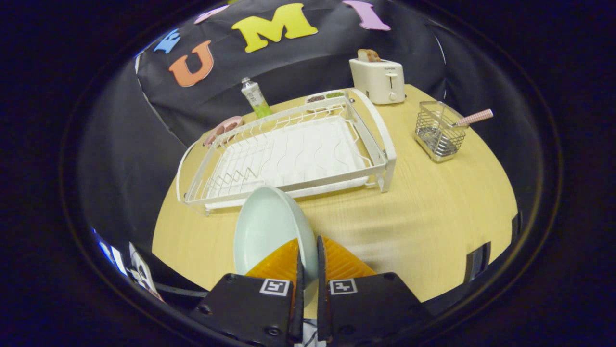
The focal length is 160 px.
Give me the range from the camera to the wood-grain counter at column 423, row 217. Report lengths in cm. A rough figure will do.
Around 19 centimetres.
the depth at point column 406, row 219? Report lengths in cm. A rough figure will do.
Roughly 20 centimetres.
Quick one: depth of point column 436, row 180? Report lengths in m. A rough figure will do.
About 0.22 metres.
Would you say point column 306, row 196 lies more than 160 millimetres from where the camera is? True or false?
true
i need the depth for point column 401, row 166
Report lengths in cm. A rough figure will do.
I'd say 27 centimetres.
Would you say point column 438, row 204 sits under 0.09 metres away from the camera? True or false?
false
